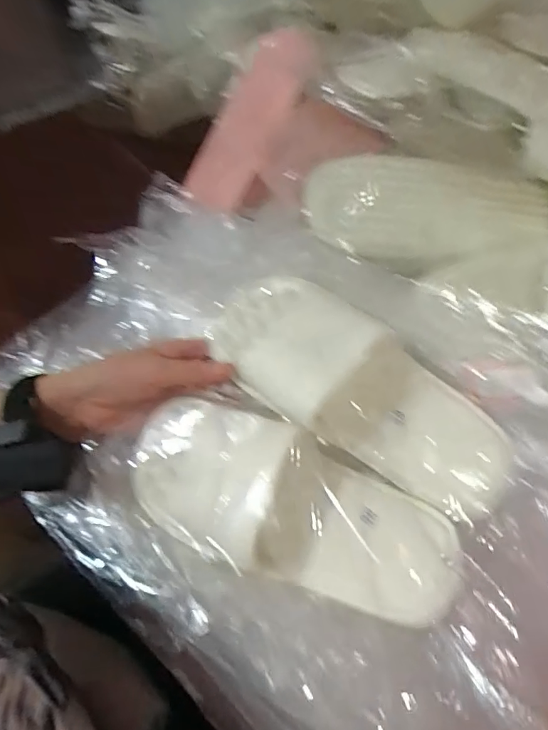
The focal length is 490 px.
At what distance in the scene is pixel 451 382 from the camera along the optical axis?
0.36 meters

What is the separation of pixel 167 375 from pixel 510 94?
14.61 inches

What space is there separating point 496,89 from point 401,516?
1.178 ft

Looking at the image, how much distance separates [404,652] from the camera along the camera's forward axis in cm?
31.4

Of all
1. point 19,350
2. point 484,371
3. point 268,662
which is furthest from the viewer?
point 19,350

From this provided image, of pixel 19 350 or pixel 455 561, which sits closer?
pixel 455 561

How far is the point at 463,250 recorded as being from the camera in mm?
412

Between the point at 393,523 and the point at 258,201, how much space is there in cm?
30.1

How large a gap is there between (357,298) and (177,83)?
0.42m

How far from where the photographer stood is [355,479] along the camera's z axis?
1.152 feet

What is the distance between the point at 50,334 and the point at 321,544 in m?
0.31

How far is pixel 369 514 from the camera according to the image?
345mm

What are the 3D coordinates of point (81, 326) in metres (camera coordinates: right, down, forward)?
(-0.179, -0.036, 0.458)

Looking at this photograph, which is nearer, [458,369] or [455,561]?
[455,561]

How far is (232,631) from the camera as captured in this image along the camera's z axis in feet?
1.08

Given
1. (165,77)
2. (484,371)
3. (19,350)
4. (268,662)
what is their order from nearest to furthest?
(268,662), (484,371), (19,350), (165,77)

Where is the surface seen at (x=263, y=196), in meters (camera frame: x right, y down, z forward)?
(-0.010, -0.154, 0.449)

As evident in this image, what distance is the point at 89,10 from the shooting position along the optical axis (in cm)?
69.5

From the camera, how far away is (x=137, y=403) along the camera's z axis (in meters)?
0.37

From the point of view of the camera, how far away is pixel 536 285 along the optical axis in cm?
41.0

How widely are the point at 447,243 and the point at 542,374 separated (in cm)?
13.4

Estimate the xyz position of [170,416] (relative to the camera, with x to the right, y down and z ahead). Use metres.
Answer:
(-0.077, 0.038, 0.365)
